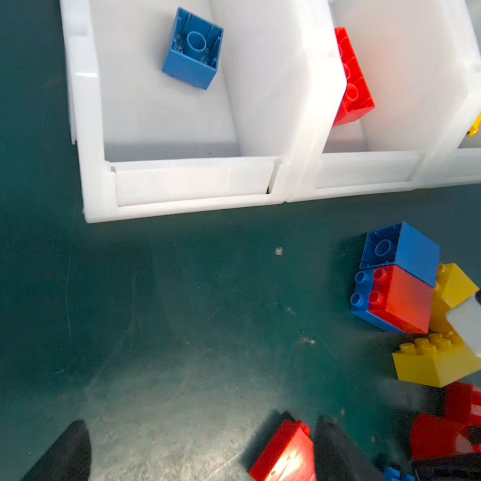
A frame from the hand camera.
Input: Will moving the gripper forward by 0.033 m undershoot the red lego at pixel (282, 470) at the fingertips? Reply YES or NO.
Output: YES.
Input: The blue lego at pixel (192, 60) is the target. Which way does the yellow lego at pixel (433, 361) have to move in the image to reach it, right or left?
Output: Left.
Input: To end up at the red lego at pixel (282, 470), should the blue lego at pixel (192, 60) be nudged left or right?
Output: Right.
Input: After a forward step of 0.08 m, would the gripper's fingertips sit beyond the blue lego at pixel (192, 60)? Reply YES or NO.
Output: NO.
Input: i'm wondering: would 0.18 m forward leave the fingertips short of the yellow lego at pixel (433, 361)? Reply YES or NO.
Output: NO.
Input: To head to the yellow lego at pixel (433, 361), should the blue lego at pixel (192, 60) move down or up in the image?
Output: Down.
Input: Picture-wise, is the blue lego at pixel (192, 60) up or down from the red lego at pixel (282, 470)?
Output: Up.
